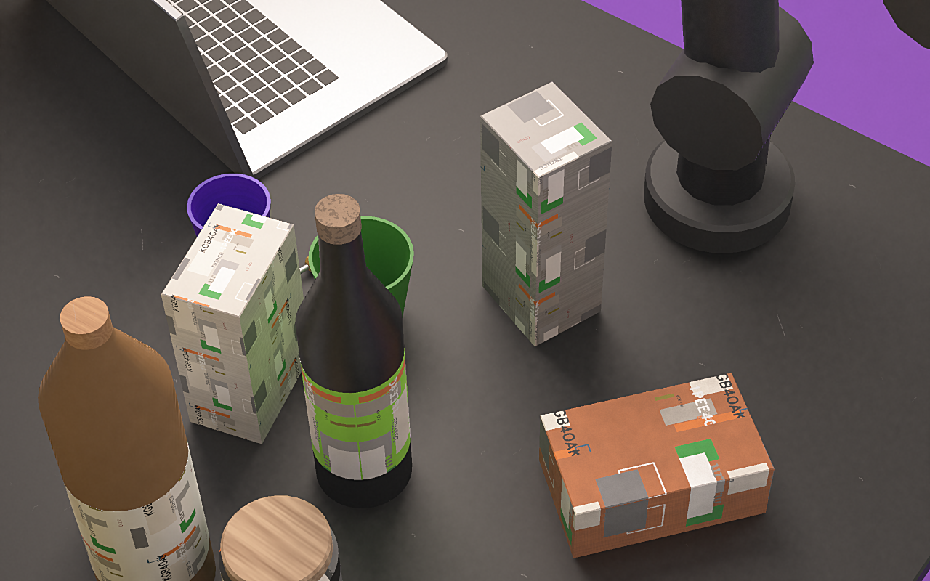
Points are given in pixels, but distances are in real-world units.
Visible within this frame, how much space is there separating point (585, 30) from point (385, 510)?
22.56 inches

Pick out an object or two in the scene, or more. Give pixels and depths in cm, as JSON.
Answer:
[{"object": "bottle", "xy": [353, 367], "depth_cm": 126.1}]

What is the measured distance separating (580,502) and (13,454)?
0.46 metres

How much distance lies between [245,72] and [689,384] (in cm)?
55.8

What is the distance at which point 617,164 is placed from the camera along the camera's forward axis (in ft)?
5.34

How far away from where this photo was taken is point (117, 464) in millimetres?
1176

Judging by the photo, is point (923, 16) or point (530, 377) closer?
point (923, 16)

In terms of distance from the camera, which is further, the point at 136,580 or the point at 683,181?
the point at 683,181

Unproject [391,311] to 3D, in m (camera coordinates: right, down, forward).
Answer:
(-0.051, 0.015, 1.266)

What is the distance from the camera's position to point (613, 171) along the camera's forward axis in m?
1.62

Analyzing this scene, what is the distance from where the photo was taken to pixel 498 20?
1755mm

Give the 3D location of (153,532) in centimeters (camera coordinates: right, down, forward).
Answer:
(-21.5, 16.7, 124.6)

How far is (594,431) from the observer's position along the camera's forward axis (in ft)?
4.49

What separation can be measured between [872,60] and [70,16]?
1.62m

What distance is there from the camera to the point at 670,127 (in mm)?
1483

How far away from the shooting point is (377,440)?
133.5 cm

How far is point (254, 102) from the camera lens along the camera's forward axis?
1.67 meters

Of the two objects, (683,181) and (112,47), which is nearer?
(683,181)
